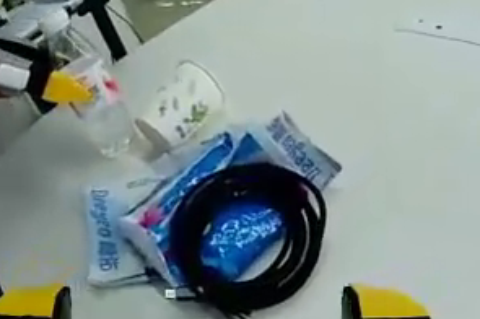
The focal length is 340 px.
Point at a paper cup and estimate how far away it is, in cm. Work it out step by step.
Position in the image: (189, 98)
Edge pixels: (160, 88), (199, 127)
Apparent size = sqrt((199 - 160)**2 + (127 - 88)**2) = 55 px
True size ~ 5.5 cm
Depth = focal length * true size / apparent size = 340 * 5.5 / 55 = 34.0 cm
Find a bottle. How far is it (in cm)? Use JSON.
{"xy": [109, 122], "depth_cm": 35.1}
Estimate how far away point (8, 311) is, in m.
0.078
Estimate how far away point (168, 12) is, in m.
3.494
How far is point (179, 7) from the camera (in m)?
3.524
